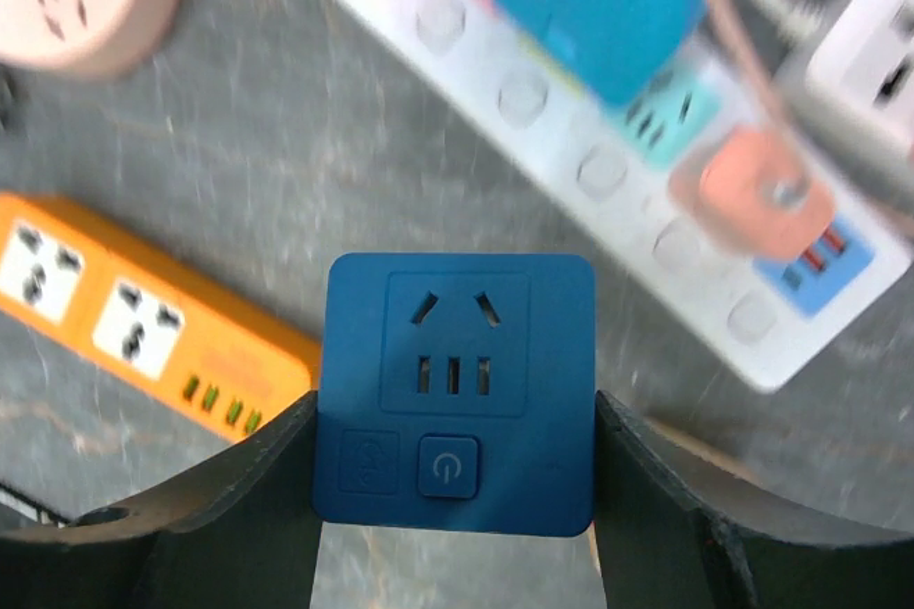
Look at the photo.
Input: Suppose a leash fixed at the camera lets a toy go as far as the blue square plug adapter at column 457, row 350 at most. Could the toy get to the white power strip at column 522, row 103?
Output: No.
Input: Of the statements the blue square plug adapter is nearer or the white power strip is nearer, regarding closeness to the lens, which one holds?
Output: The blue square plug adapter is nearer.
Input: Turn the image a quarter turn anticlockwise: which of the blue square plug adapter or the white power strip is then nearer the left-hand edge?
Output: The white power strip.
